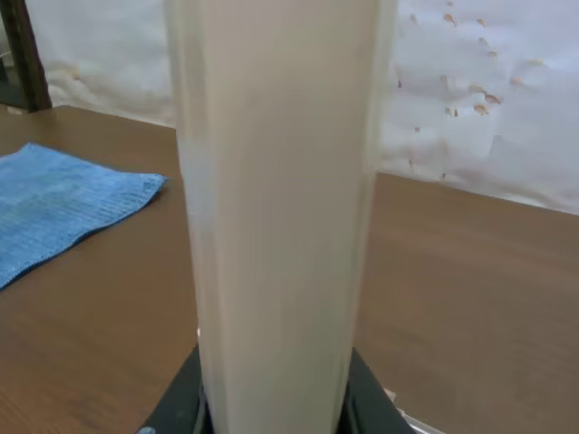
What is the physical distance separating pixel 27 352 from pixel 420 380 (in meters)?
0.266

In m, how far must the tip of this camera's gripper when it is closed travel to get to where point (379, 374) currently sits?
0.182

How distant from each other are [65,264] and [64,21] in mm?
583

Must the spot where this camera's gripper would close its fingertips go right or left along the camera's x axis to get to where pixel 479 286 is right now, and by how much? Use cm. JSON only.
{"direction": "right", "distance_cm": 15.9}

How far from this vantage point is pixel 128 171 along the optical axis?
1.706ft

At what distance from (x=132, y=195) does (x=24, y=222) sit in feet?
0.371

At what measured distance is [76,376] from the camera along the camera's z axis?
249 mm

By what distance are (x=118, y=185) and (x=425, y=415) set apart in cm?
40.9

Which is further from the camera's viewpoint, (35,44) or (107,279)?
(35,44)

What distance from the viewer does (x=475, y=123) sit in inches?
17.37

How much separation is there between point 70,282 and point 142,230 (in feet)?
0.296

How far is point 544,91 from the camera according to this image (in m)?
0.399

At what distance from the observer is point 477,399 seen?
241 millimetres

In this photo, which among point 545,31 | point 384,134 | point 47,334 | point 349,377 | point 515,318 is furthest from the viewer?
point 384,134

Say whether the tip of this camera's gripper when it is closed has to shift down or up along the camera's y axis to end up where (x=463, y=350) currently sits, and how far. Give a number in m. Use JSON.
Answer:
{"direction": "down", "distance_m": 0.055}

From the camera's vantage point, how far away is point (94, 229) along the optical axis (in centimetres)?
39.3

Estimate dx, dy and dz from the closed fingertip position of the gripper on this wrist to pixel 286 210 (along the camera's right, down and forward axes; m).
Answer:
(0.004, -0.036, -0.043)

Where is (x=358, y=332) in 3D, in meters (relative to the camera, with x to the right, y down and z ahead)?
(0.050, 0.083, 0.286)

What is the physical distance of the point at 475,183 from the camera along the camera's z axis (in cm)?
46.6

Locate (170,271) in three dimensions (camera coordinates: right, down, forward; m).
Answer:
(-0.105, 0.048, 0.341)

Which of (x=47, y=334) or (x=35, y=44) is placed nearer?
(x=47, y=334)

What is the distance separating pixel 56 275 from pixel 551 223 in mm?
479

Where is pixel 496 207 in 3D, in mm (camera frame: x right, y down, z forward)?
(224, -10, 438)

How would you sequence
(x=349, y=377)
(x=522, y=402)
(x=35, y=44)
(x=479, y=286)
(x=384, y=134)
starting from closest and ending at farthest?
(x=349, y=377)
(x=522, y=402)
(x=479, y=286)
(x=384, y=134)
(x=35, y=44)

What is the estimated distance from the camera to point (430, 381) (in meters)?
0.251

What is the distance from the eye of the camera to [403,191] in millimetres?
472

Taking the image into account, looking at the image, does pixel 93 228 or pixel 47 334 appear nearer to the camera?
pixel 47 334
